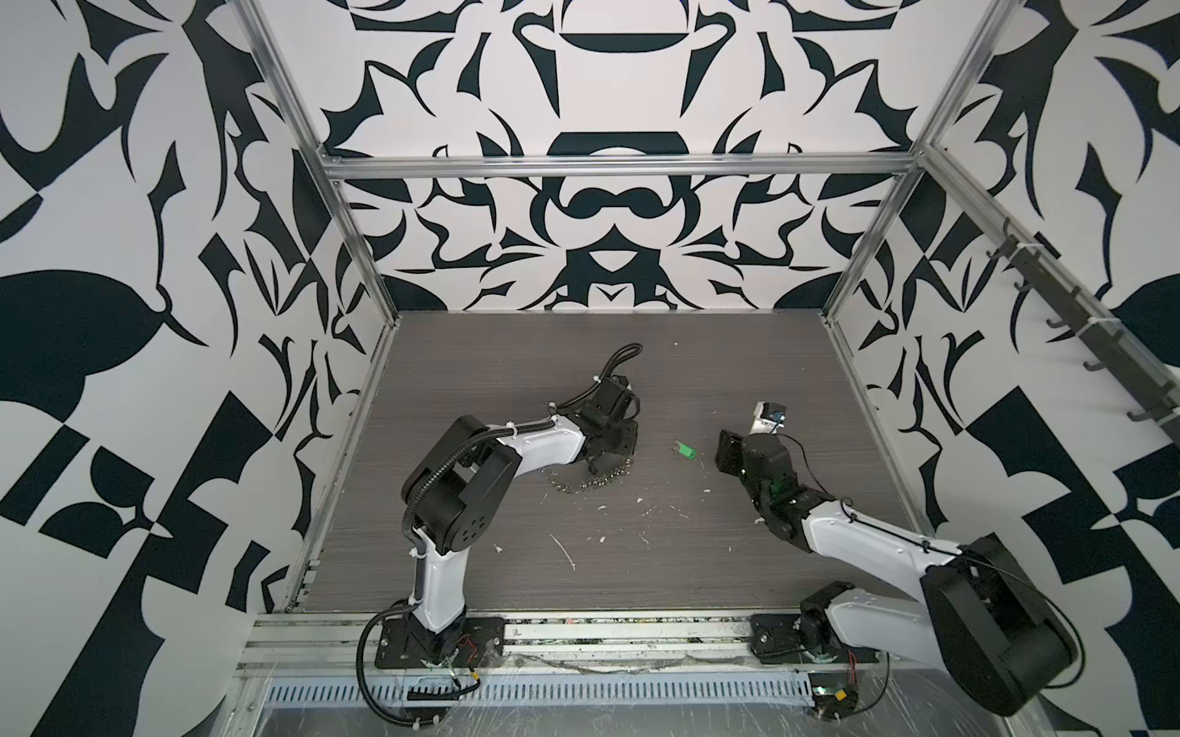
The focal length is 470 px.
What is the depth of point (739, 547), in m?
0.855
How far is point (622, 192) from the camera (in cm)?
103.1
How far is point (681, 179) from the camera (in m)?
1.013
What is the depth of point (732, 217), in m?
1.086
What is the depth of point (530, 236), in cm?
111.3
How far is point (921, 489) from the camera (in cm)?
95.8
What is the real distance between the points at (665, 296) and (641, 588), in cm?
73.3
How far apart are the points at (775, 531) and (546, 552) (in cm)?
40.6
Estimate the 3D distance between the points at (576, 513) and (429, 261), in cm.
71.0
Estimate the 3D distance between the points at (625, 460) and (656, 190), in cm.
59.2
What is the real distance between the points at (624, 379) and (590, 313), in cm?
41.6
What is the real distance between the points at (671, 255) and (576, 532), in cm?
68.6
